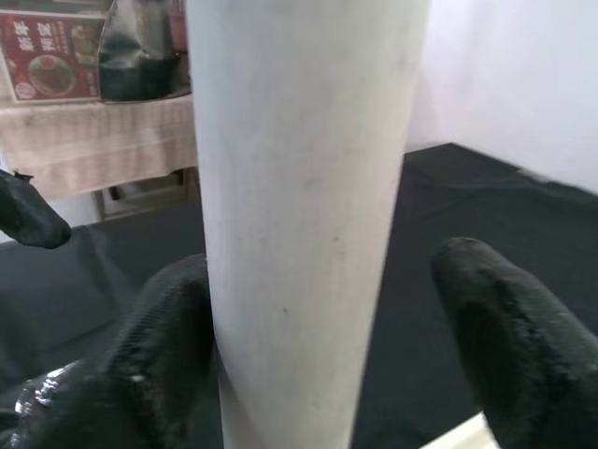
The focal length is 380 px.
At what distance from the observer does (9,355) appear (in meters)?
0.28

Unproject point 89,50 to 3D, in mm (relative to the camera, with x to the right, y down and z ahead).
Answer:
(-443, -354, 794)

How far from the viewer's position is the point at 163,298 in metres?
0.07

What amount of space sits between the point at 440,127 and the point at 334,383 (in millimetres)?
845

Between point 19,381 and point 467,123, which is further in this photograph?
point 467,123

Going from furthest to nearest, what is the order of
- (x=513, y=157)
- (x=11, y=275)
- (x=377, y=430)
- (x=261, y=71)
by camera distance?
(x=513, y=157)
(x=11, y=275)
(x=377, y=430)
(x=261, y=71)

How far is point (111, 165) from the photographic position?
0.90m

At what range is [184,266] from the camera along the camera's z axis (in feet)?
0.27

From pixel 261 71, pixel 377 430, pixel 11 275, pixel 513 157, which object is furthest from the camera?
pixel 513 157

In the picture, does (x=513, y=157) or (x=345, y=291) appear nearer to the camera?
(x=345, y=291)

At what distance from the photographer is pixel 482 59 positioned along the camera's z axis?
72.2 cm

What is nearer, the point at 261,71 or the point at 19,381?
the point at 261,71

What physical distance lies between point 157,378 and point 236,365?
0.061 feet

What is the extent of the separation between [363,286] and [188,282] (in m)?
0.04

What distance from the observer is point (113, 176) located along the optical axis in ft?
3.00

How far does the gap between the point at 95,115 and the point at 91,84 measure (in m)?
0.07

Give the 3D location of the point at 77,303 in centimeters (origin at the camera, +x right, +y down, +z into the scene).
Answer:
(-19.8, 7.5, 33.5)

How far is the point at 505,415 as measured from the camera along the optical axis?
2.56 inches

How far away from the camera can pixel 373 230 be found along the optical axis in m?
0.06

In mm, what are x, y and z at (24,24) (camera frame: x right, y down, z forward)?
(-525, -371, 725)

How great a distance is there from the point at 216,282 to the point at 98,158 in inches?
36.96

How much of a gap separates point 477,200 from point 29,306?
57.1cm

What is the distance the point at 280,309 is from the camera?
65mm
